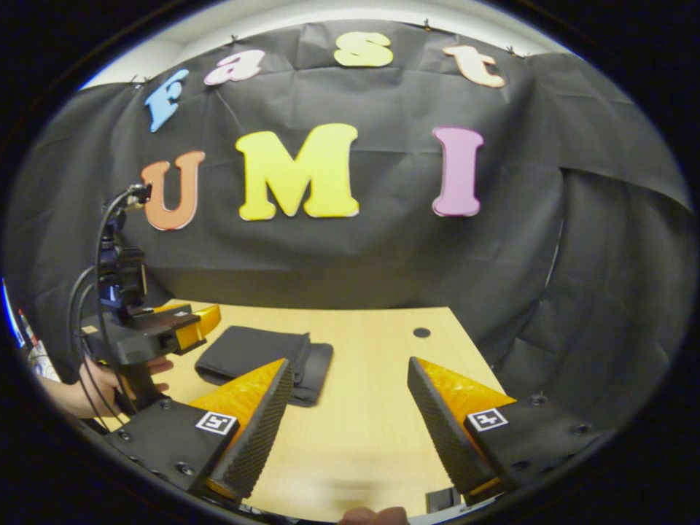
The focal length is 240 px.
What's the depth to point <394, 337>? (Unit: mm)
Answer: 673mm
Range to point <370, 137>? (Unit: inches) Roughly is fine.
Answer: 23in
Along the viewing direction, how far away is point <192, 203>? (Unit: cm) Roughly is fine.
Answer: 64cm
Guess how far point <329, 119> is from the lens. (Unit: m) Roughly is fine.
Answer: 0.57m
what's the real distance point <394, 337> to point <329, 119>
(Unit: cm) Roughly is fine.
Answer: 77cm
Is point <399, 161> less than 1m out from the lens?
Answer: Yes
